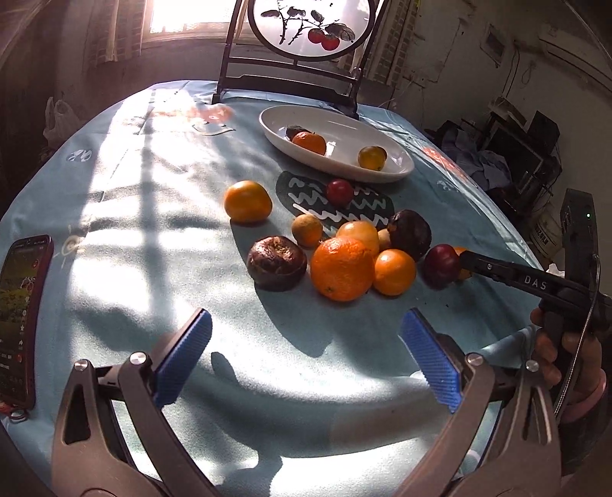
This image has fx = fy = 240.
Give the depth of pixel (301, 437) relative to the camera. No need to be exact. 10 cm
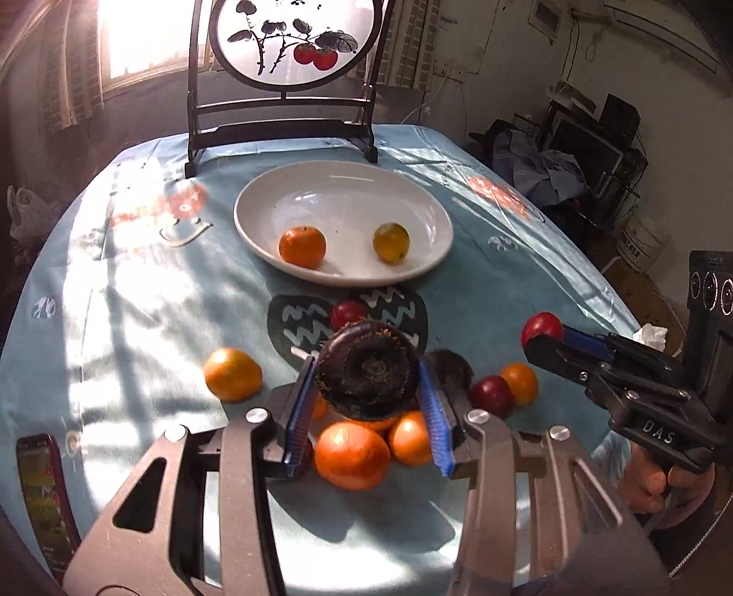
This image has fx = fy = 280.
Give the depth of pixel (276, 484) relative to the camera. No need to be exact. 15 cm
